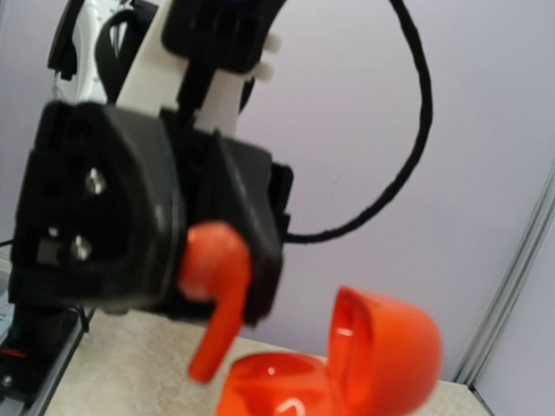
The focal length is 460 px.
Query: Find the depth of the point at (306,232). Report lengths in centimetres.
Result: 77.1 cm
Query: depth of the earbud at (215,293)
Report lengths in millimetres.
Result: 89 mm
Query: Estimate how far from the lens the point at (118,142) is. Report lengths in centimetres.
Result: 11.7 cm
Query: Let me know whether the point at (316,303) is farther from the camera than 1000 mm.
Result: Nope
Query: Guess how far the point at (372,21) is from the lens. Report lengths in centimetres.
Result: 68.9 cm
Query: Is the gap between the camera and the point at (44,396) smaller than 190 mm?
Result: Nope
